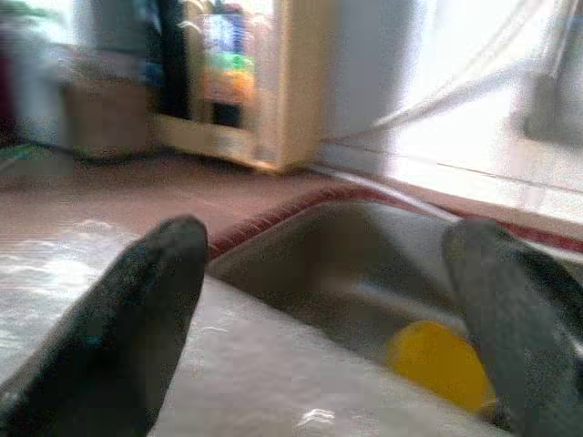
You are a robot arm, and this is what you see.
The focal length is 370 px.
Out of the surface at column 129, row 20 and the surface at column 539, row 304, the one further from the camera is the surface at column 129, row 20.
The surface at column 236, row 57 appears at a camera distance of 44.6 centimeters.
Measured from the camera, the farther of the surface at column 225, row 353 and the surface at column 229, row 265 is the surface at column 229, row 265.
